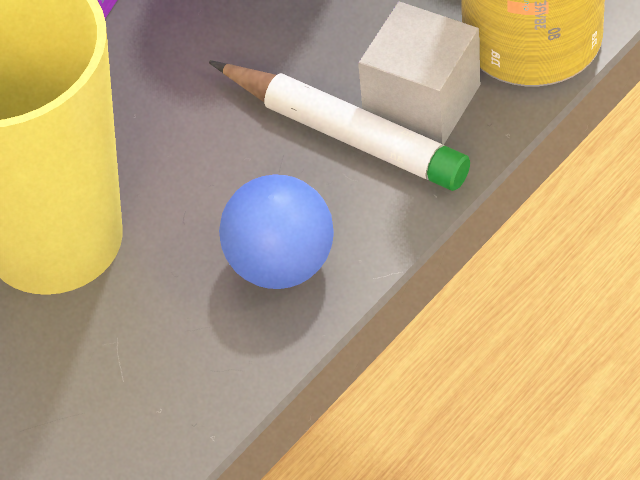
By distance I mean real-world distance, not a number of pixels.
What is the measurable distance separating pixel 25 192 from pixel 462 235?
0.165m

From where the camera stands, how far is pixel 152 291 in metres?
0.763

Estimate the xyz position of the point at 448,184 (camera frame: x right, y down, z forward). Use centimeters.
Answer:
(4.6, -2.0, 77.1)

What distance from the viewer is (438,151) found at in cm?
77.3

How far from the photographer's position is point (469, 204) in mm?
775

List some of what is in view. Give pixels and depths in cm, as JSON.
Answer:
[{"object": "marker", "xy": [353, 125], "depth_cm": 78.4}]

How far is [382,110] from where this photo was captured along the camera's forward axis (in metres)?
0.792

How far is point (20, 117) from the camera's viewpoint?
2.213ft

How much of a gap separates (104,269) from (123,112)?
73mm

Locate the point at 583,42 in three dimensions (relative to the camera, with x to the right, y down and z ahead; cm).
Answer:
(9.7, -7.3, 79.0)

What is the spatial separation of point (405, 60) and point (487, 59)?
1.55 inches

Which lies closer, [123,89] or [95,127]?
[95,127]

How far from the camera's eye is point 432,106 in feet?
2.541

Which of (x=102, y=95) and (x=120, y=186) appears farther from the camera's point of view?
(x=120, y=186)

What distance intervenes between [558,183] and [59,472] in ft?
2.999

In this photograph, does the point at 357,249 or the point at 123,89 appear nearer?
the point at 357,249

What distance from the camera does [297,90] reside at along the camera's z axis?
0.795 m

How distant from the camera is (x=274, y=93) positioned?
0.797 metres
